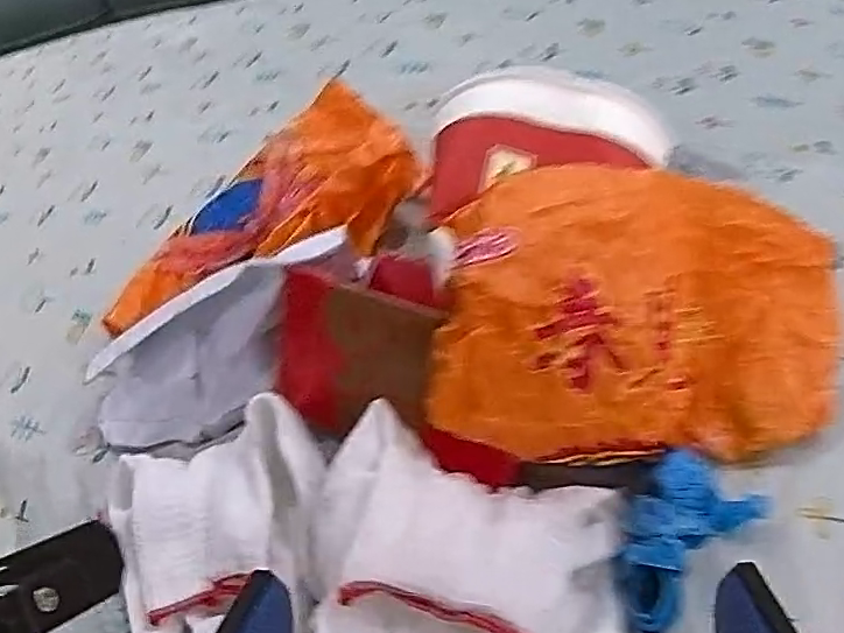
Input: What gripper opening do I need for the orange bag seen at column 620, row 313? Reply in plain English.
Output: I'd estimate 83 mm.
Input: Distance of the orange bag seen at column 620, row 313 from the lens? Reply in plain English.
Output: It's roughly 196 mm from the lens.
